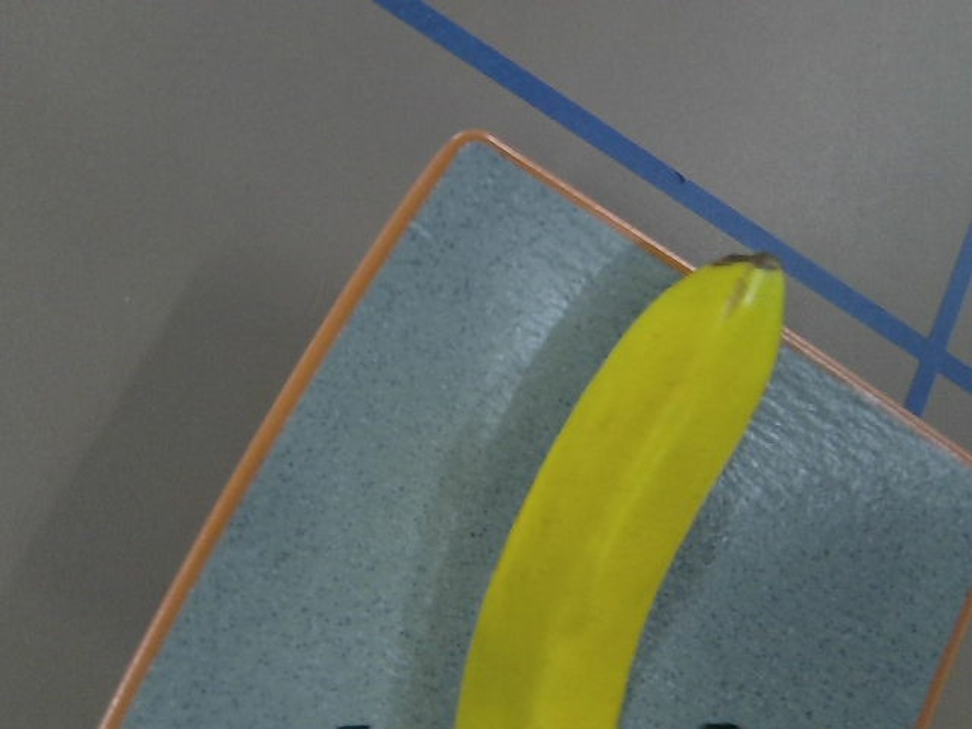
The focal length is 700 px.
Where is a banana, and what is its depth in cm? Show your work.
Pixel: (653, 432)
Opposite edges: (544, 462), (690, 526)
Span in pixels = √((690 − 544)² + (526 − 462)²) = 159 px
Real span ≈ 4.0 cm
Depth = focal length × real span ÷ span in pixels = 700 × 4.0 ÷ 159 = 17.6 cm
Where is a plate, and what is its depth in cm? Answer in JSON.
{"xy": [319, 608], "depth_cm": 17.8}
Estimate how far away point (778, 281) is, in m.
0.178
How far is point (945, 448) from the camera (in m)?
0.216
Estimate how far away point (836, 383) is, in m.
0.209
